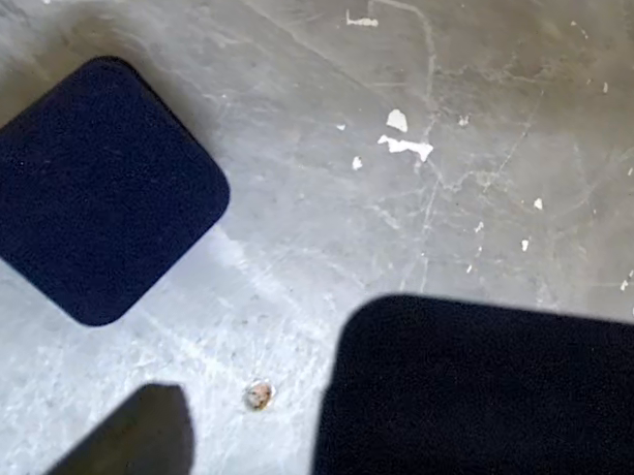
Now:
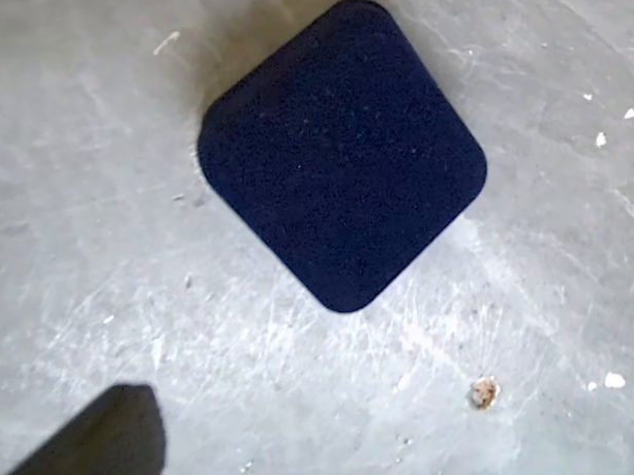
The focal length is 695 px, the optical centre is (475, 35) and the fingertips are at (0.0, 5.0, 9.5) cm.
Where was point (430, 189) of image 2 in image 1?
[171, 213]
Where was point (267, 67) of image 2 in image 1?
[18, 119]
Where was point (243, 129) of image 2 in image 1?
out of view
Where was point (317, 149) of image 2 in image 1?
[59, 185]
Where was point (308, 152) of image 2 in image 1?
[50, 188]
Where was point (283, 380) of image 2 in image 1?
[55, 397]
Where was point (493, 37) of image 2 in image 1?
[245, 81]
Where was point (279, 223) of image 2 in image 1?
[28, 252]
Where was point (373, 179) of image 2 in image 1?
[116, 208]
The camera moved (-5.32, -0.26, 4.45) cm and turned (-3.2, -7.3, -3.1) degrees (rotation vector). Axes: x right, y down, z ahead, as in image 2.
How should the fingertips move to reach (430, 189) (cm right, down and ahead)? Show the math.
In image 1: (171, 213)
Lens distortion: small
With the camera's turn undone = (171, 213) rotated by (3.2, 7.3, 3.1) degrees = (267, 152)
Parallax in x = 267 - 430 = -163 px
Pixels from centre = 267 - 475 = -208 px
Depth = (focal length · move right - pixels from centre · move ahead) / parallax = (695 · (-5.32) - (-208) · 4.45) / (-163) = (-3697.4 - (-925.6)) / (-163) = -2771.8 / (-163) = 17.0 cm
Right of the camera ≈ -1.1 cm
Down from the camera ≈ 3.5 cm
Offset = (right, down, depth) - fingertips = (-1.1, 3.5, 17.0) - (0.0, 5.0, 9.5) = (-1.1, -1.5, 7.5) cm
If I closed now, would that point be between the fingertips? no
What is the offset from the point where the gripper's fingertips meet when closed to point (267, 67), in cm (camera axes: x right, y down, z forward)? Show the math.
In image 1: (18, 119)
Lens distortion: small
With the camera's turn undone = (18, 119) rotated by (3.2, 7.3, 3.1) degrees = (135, 55)
Parallax in x = 135 - 267 = -132 px
Pixels from centre = 135 - 475 = -340 px
Depth = (focal length · move right - pixels from centre · move ahead) / parallax = (695 · (-5.32) - (-340) · 4.45) / (-132) = (-3697.4 - (-1513)) / (-132) = -2184.4 / (-132) = 16.5 cm
Right of the camera = (x - centre x) · depth / focal length = (267 - 475) · 16.5 / 695 = -4.9 cm
Down from the camera = (y - centre y) · depth / focal length = (67 - 35) · 16.5 / 695 = 0.8 cm
Offset = (right, down, depth) - fingertips = (-4.9, 0.8, 16.5) - (0.0, 5.0, 9.5) = (-4.9, -4.2, 7.0) cm
If I closed now, would that point be between the fingertips? no
